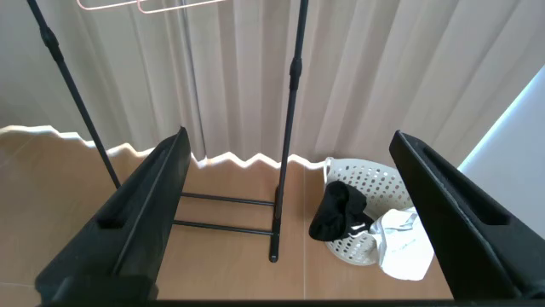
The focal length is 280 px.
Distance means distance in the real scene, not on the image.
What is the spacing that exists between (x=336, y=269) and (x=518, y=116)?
1006mm

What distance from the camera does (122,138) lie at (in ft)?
5.120

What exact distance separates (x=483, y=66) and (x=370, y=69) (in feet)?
1.407

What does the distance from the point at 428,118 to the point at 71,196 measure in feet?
5.828

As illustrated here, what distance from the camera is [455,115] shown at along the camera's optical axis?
1275mm

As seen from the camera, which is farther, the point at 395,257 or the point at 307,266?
the point at 307,266

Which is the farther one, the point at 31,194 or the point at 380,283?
the point at 31,194

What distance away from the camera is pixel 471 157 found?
1426 millimetres

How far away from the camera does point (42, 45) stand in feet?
3.916

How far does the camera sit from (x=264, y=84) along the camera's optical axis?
1264 mm

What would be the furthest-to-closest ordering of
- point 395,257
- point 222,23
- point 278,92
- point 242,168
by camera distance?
point 242,168, point 278,92, point 222,23, point 395,257

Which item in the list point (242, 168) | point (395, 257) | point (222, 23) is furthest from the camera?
point (242, 168)

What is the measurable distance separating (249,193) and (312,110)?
0.532 m

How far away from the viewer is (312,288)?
1138 mm

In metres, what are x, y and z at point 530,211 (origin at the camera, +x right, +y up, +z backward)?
(1.010, -0.230, -1.074)

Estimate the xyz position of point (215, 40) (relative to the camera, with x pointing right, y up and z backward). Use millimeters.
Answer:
(-222, 450, -1122)

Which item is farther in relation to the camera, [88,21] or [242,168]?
[242,168]

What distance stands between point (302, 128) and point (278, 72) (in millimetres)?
348

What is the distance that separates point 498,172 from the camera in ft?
4.096

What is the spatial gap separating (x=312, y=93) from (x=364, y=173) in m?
0.440

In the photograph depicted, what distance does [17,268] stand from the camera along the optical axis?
1.113 meters

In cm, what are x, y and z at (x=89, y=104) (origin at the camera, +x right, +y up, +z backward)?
(-91.2, 24.0, -139.3)

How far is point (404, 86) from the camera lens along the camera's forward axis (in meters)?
1.189
